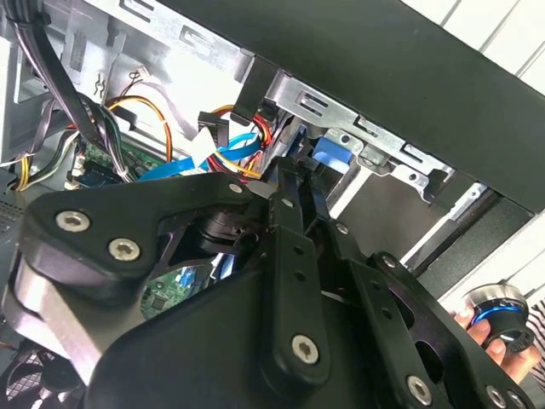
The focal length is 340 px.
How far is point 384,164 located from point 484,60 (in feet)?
0.18

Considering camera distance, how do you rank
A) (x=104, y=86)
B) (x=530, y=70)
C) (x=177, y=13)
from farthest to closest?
(x=530, y=70)
(x=104, y=86)
(x=177, y=13)

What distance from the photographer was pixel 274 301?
70 millimetres

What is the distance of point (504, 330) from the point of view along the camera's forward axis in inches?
13.88

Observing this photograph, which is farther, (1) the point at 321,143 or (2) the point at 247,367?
(1) the point at 321,143

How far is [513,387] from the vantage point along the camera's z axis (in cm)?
8.3

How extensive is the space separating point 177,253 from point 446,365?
8.1 centimetres

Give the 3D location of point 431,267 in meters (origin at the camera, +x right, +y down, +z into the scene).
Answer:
(0.074, 0.030, 0.155)

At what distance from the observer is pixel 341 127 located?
0.428ft

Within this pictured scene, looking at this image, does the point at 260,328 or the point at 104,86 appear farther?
the point at 104,86

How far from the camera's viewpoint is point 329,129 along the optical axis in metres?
0.14

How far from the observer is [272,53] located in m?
0.11

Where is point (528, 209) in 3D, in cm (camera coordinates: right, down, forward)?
(10.5, 0.3, 13.6)

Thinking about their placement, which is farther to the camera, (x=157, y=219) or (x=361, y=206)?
(x=361, y=206)

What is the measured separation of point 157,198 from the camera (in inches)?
3.47

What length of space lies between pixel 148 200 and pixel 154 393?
4.7 cm

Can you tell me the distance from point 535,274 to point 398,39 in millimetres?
390

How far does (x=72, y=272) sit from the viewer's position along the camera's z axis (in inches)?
2.51

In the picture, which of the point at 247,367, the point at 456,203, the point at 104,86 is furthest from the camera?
the point at 104,86

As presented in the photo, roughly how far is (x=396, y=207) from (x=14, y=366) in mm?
384

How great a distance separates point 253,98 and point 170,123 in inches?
8.05

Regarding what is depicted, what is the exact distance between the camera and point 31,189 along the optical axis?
33.8cm

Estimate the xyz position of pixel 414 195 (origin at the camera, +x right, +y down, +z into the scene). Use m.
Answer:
(0.088, -0.005, 0.207)
